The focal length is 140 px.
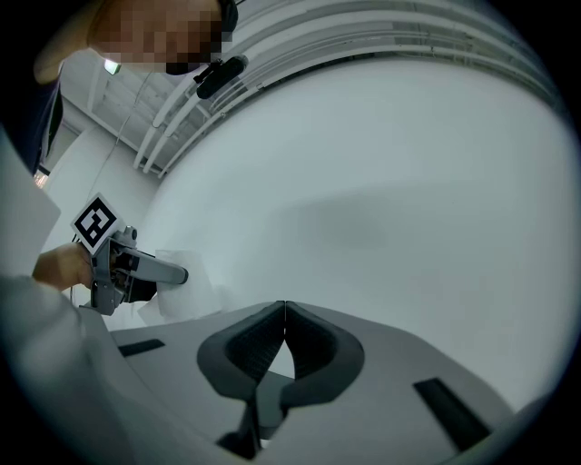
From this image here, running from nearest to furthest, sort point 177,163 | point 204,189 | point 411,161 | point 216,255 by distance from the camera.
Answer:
point 411,161, point 216,255, point 204,189, point 177,163

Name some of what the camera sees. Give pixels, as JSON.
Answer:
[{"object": "roll", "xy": [186, 290]}]

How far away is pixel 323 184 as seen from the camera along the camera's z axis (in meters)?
0.22

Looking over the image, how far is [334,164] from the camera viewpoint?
0.23m

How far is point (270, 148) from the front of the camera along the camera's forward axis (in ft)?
1.13

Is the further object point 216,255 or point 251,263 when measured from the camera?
point 216,255

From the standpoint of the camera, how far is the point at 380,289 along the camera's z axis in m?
0.13

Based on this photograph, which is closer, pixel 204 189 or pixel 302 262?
pixel 302 262

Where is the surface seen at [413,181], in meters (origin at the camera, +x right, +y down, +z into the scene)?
(0.180, -0.076, 0.155)

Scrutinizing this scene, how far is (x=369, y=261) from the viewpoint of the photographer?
14.8 centimetres

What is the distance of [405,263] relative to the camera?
128mm

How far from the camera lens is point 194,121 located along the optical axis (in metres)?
1.01

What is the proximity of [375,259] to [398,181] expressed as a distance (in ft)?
0.41

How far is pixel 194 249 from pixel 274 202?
0.834ft

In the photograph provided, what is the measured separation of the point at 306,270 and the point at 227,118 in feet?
4.67

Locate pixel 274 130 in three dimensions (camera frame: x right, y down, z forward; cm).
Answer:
(-5.4, -34.0, 39.2)

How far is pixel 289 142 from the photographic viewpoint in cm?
32.1

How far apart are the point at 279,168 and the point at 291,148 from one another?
0.07 meters
